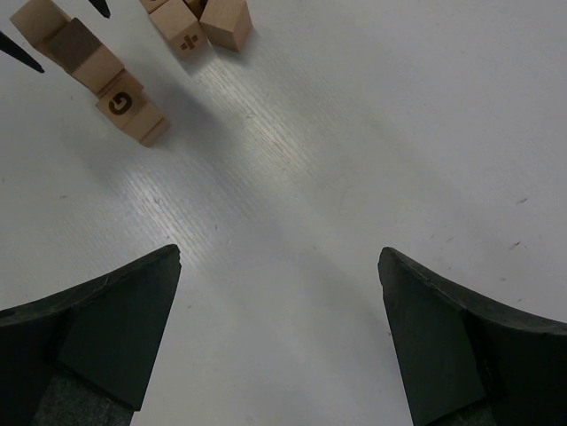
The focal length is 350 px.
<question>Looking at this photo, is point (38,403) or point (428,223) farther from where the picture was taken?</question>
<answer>point (428,223)</answer>
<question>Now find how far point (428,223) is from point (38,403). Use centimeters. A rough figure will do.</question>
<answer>27</answer>
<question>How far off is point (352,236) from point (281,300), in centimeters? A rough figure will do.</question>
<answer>8</answer>
